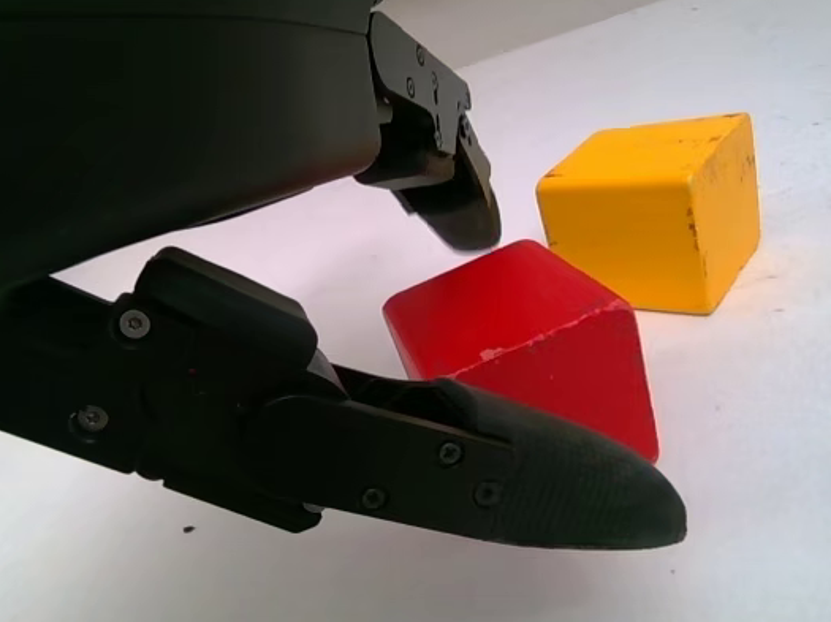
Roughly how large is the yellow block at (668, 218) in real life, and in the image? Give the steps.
Physical span ≈ 6.5 cm
Edges: (545, 232), (761, 209)
Span in pixels = √((761 - 545)² + (232 - 209)²) = 217 px
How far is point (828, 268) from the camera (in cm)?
17.6
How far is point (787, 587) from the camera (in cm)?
11.2
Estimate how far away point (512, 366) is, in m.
0.122
